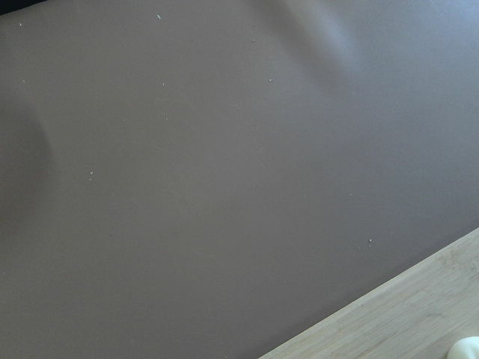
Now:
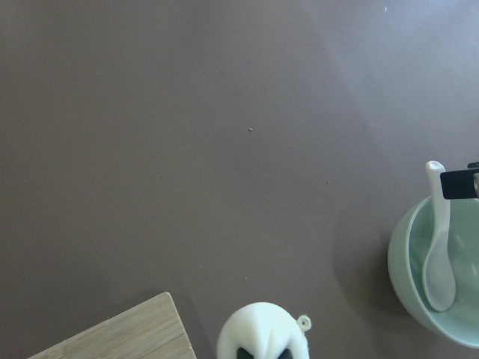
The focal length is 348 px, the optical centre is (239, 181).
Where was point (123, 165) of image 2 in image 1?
[439, 130]
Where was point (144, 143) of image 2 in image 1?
[448, 113]
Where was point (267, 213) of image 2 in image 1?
out of view
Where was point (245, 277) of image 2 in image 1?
out of view
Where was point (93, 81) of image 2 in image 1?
[401, 72]
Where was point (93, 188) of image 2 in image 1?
[425, 147]
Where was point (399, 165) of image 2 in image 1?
out of view
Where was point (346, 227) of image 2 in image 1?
out of view
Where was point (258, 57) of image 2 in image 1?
out of view
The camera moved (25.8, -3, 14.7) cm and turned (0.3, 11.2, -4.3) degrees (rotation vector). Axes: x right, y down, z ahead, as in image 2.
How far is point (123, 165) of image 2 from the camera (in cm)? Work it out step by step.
In image 1: (439, 130)
Lens distortion: small
Without the rotation = (439, 130) rotated by (-0.3, -11.2, 4.3) degrees = (359, 148)
Disparity in x = 359 - 123 = 236 px
Pixels from centre = 359 - 239 = 120 px
Depth = (focal length * move right - pixels from centre * move ahead) / disparity = (348 * 25.8 - 120 * 14.7) / 236 = (8978.4 - 1764) / 236 = 7214.4 / 236 = 30.6 cm
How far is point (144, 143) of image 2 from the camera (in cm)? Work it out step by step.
In image 1: (448, 113)
Lens distortion: small
Without the rotation = (448, 113) rotated by (-0.3, -11.2, 4.3) degrees = (368, 133)
Disparity in x = 368 - 144 = 224 px
Pixels from centre = 368 - 239 = 129 px
Depth = (focal length * move right - pixels from centre * move ahead) / disparity = (348 * 25.8 - 129 * 14.7) / 224 = (8978.4 - 1896.3) / 224 = 7082.1 / 224 = 31.6 cm
